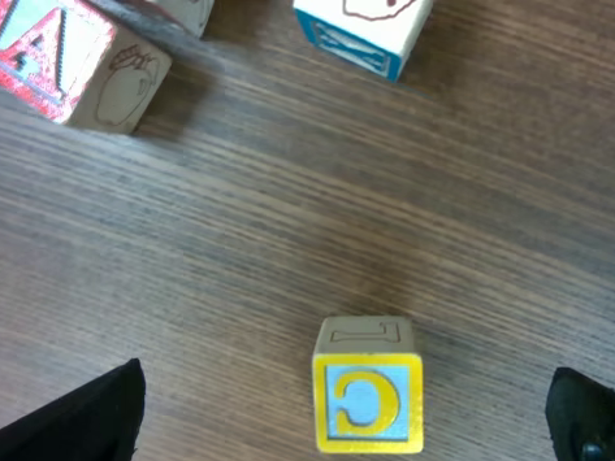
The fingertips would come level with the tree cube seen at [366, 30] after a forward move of 1.6 inches.
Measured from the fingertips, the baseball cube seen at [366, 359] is 0.7 inches away.
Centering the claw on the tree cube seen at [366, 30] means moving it 0.2 inches right and 2.9 inches up.
